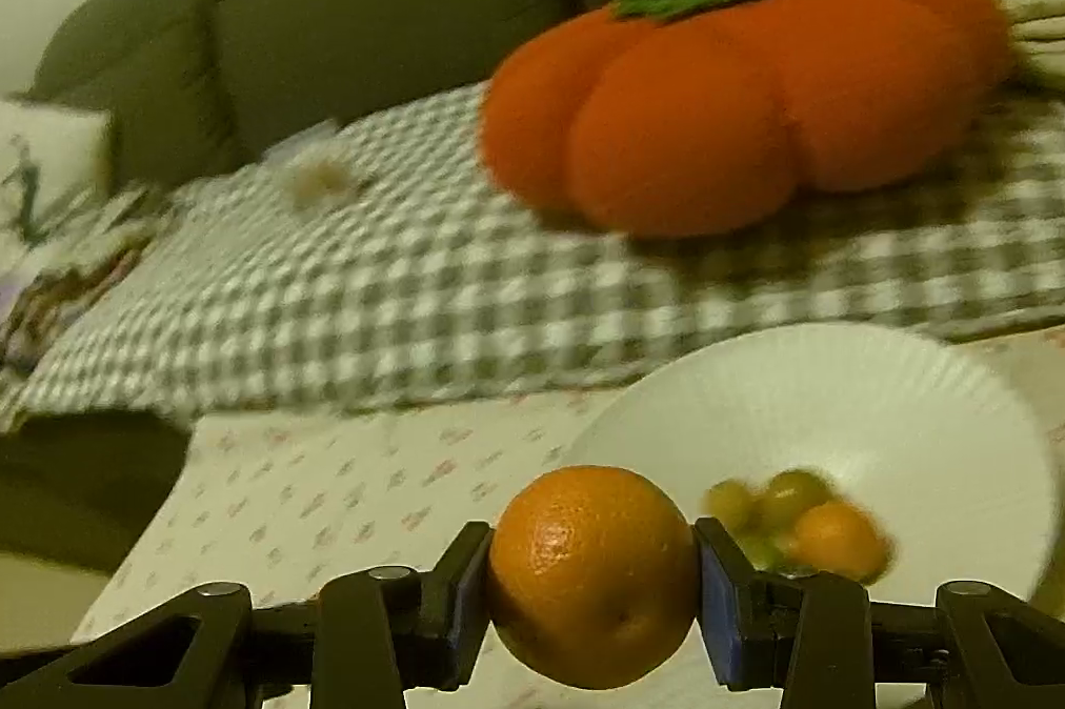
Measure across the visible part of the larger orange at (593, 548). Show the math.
Actual span ≈ 3.6 cm
Edge pixels: (593, 466), (593, 688)
Span in pixels = 688 - 466 = 222 px
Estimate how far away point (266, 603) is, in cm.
39.3
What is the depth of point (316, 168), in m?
0.68
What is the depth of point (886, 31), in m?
0.38
